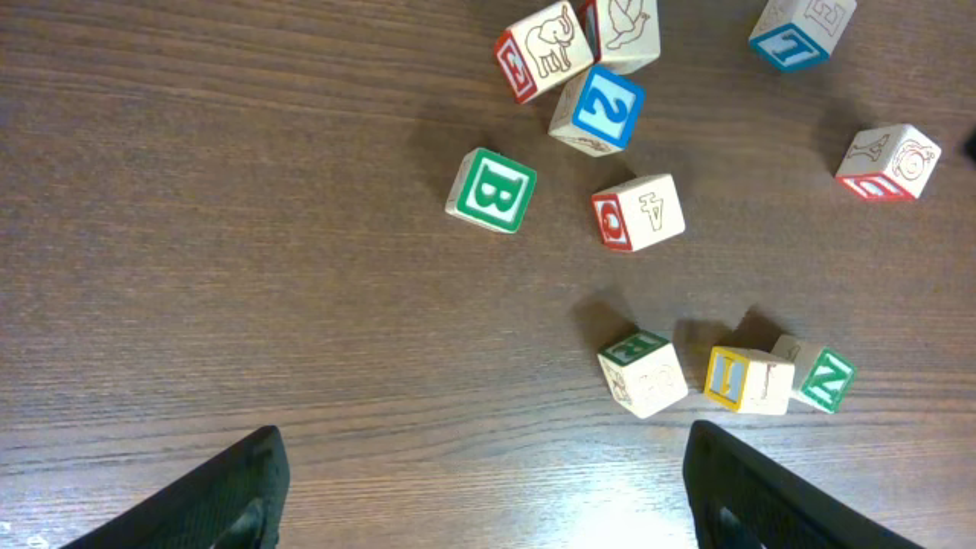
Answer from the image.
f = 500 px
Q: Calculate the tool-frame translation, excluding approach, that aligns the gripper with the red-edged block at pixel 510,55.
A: right: 10 mm, up: 63 mm
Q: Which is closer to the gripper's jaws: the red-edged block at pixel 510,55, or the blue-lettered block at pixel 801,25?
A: the red-edged block
